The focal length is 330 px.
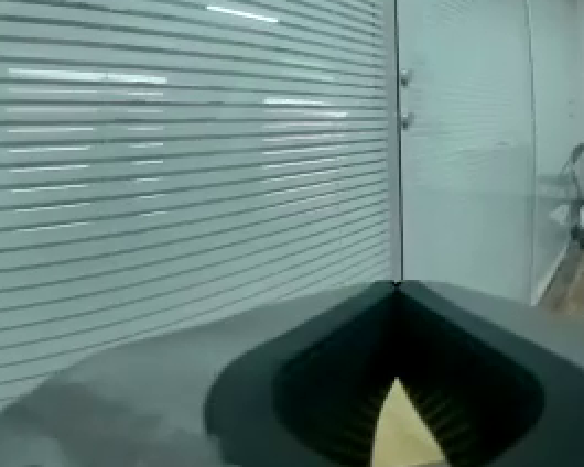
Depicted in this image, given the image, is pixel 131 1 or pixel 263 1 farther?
pixel 263 1

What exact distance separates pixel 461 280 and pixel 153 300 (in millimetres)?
863

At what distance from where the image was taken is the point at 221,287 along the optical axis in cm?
53.9

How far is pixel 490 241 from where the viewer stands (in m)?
1.087

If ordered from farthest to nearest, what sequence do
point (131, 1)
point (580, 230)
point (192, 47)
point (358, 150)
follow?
1. point (580, 230)
2. point (358, 150)
3. point (192, 47)
4. point (131, 1)

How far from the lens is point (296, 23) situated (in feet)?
1.573

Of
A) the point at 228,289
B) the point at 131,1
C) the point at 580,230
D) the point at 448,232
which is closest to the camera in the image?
the point at 131,1

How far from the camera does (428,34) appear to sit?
650 mm

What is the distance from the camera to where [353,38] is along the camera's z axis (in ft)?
1.806

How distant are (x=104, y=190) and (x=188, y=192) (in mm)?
108

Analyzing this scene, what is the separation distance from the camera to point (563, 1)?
1.459m

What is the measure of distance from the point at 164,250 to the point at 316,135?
0.299 m

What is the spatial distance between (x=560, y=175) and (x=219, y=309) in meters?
2.185

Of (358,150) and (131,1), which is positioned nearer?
(131,1)

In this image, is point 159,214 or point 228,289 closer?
point 159,214

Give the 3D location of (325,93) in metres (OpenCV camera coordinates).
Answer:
(0.052, -0.242, 0.551)

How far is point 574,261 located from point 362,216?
7.505 ft

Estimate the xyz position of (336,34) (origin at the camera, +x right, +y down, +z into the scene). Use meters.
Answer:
(0.068, -0.356, 0.526)

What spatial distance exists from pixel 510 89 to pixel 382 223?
0.853 meters

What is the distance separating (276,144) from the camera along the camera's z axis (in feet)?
1.729

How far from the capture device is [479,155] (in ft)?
3.003

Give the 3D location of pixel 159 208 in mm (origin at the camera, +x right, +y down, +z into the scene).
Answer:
(-175, -27, 457)

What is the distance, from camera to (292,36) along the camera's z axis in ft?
1.585
